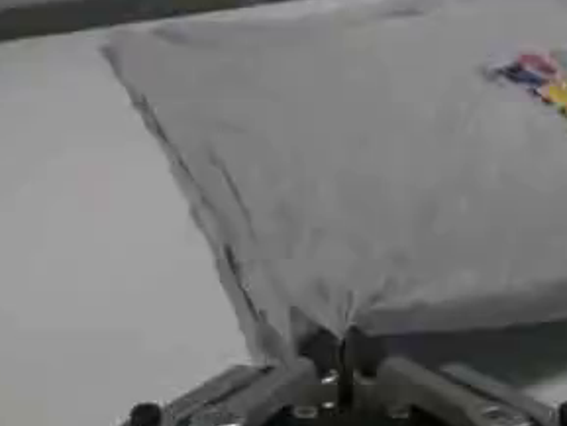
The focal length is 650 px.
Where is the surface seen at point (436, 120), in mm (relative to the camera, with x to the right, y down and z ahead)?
(111, -67, 464)

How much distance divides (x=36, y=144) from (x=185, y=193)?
0.12 metres

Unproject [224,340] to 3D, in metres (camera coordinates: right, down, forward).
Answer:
(-0.027, 0.060, 0.307)

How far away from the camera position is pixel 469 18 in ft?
2.02

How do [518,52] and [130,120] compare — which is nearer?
[130,120]

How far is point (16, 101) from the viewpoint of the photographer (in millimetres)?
496

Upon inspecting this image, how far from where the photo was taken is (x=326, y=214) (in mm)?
380

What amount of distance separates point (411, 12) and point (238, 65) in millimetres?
203

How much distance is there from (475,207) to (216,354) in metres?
0.18

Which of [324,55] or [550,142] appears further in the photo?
[324,55]

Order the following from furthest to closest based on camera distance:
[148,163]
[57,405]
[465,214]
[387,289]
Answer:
[148,163] > [465,214] > [387,289] > [57,405]

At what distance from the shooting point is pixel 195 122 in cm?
46.5

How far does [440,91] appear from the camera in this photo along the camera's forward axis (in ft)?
1.64

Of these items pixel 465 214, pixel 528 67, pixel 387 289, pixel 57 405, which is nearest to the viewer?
pixel 57 405

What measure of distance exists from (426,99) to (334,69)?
8.4 cm

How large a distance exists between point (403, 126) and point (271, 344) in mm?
217

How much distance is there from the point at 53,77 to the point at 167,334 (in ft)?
0.99

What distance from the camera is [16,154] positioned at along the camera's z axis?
0.44 meters

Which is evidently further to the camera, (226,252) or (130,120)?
(130,120)

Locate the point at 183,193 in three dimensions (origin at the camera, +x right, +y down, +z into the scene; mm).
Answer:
(-61, -12, 401)

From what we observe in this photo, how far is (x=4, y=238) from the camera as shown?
36.9 cm

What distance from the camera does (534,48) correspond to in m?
0.56

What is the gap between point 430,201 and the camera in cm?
38.8
